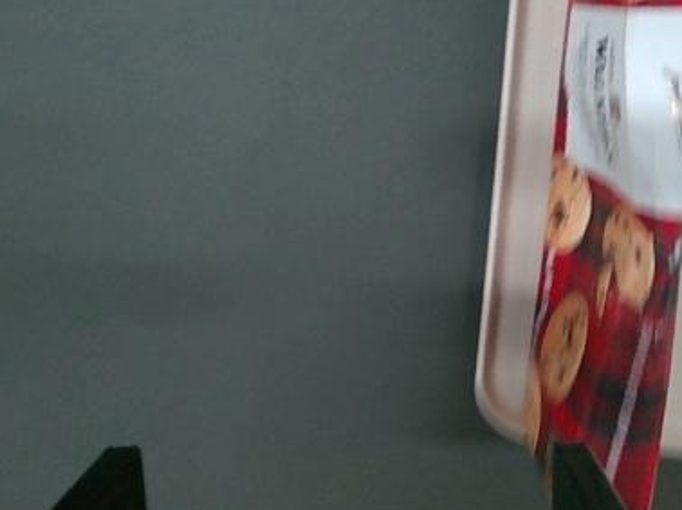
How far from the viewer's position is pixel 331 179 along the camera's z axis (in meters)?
0.355

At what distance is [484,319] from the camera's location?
1.178 ft

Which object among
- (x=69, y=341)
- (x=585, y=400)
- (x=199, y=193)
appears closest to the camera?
(x=585, y=400)

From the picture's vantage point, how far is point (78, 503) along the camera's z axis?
5.07 inches

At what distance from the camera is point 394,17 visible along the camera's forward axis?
325mm

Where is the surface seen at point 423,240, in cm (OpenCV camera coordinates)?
(4.2, -0.8, 35.7)

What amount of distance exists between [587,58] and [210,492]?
324 millimetres

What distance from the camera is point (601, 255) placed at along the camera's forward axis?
0.264 m

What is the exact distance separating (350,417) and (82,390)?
0.158 metres

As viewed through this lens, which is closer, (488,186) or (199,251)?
(488,186)

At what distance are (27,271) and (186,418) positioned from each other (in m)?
0.121

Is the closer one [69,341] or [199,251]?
[199,251]

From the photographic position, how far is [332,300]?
0.376 metres

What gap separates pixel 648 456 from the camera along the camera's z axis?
0.864ft

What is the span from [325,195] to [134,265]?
0.115m

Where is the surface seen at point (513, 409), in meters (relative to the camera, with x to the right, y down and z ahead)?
(0.094, 0.084, 0.377)

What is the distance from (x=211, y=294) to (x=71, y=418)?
123mm

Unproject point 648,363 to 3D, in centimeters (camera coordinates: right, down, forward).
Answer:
(11.3, 4.0, 25.1)

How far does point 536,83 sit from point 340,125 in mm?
97

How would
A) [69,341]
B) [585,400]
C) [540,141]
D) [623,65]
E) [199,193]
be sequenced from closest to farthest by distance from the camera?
1. [623,65]
2. [585,400]
3. [540,141]
4. [199,193]
5. [69,341]

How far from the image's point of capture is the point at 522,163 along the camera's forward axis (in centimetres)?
33.5

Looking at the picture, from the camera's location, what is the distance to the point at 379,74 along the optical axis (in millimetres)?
335

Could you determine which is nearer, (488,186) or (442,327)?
(488,186)
